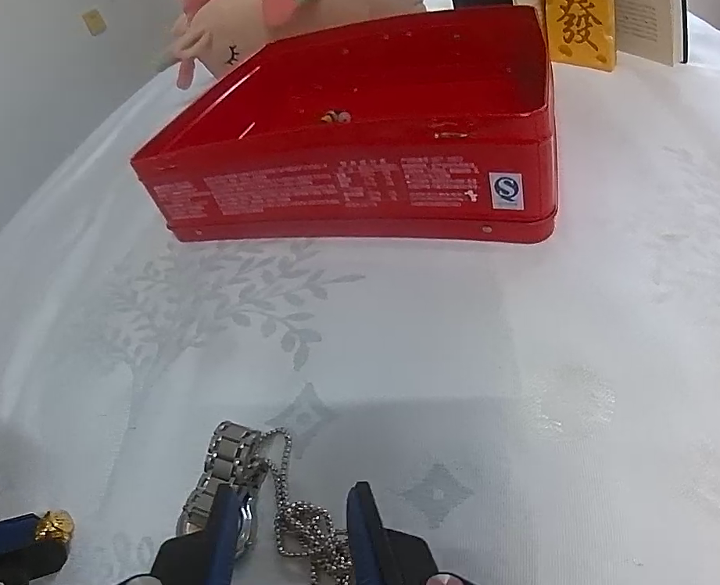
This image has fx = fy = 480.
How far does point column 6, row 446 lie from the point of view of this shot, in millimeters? approximately 218 millimeters
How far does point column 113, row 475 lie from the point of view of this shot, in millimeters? approximately 186 millimeters
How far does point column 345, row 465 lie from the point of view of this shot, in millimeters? approximately 166 millimeters
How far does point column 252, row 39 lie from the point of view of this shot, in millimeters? approximately 459 millimeters
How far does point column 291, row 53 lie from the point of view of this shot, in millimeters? approximately 417 millimeters
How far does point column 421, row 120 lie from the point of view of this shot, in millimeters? approximately 200 millimeters
